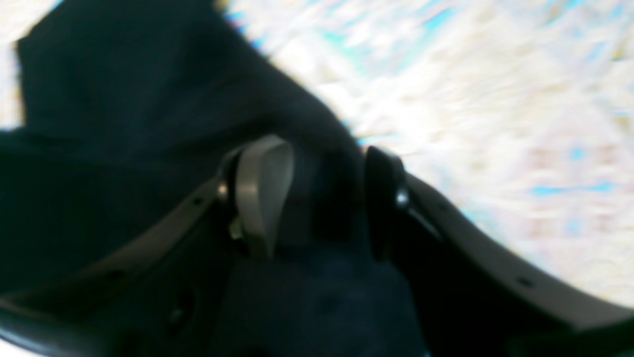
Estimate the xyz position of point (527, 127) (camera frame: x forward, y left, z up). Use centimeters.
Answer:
(18.2, -14.2, 3.5)

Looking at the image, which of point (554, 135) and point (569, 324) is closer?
point (569, 324)

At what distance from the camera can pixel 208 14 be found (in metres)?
0.19

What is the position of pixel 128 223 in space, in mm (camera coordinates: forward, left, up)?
(177, 124, -30)

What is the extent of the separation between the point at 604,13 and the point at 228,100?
0.25 meters

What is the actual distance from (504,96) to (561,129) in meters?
0.04

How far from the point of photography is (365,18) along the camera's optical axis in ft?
0.61

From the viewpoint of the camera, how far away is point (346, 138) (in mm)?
180

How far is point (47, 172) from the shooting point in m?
0.18

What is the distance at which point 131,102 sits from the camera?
172 mm

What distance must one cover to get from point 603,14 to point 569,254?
0.528ft

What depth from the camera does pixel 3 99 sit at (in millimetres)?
211

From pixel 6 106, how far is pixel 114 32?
0.351ft

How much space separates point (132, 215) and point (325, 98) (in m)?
0.15

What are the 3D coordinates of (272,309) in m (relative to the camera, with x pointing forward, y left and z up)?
(0.180, 0.030, -0.087)

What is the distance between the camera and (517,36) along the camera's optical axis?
179 mm

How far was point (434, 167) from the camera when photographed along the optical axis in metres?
0.19

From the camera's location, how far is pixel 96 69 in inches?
7.22

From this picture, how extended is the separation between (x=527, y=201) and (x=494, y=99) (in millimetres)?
73

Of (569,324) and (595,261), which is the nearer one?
(569,324)

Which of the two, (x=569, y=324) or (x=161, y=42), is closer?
(x=569, y=324)
